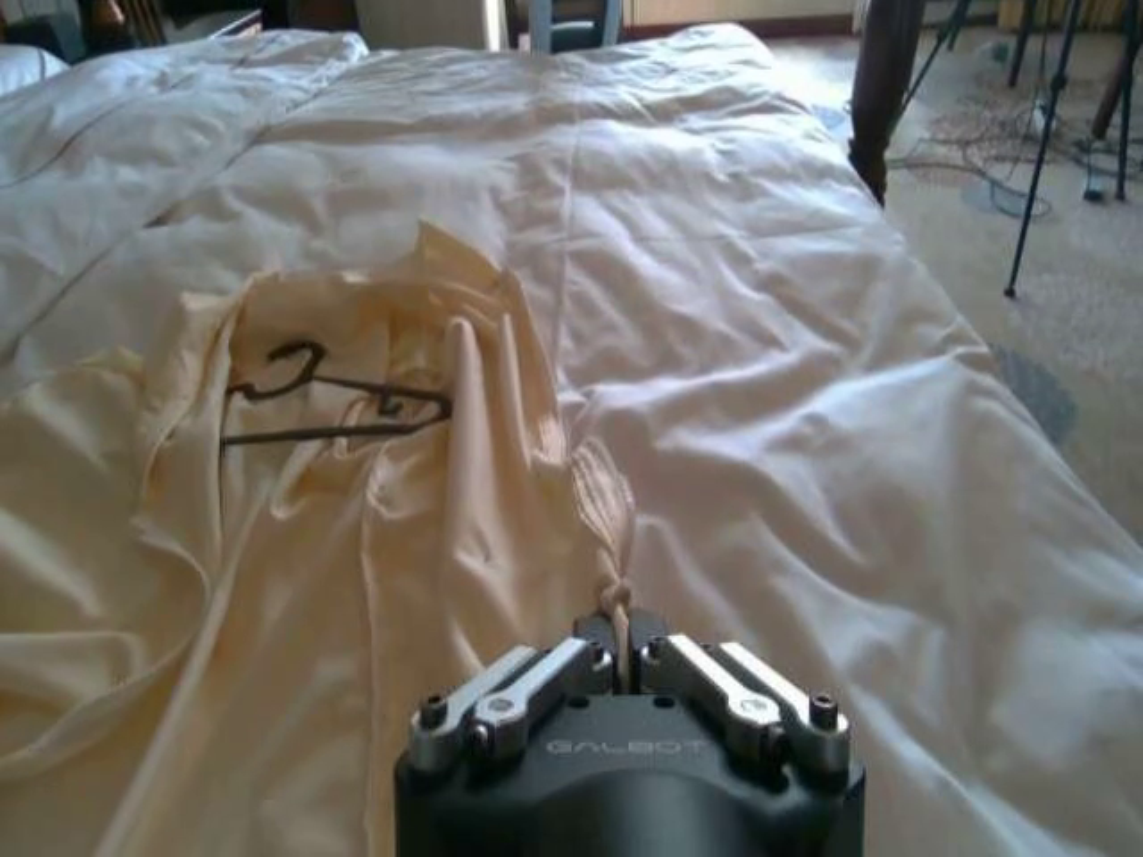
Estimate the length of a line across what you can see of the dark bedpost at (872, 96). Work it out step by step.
True size ≈ 8.4 cm
Opposite edges: (853, 93), (900, 102)
Apparent size = √((900 - 853)² + (102 - 93)²) = 48 px
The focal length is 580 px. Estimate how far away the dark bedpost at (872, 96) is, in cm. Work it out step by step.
Distance = focal length · true size / apparent size = 580 · 8.4 / 48 = 101.5 cm
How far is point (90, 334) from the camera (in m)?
0.666
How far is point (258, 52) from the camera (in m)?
1.328
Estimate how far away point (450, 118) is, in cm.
107.5
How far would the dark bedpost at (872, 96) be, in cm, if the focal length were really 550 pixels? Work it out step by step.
Distance = focal length · true size / apparent size = 550 · 8.4 / 48 = 96.2 cm
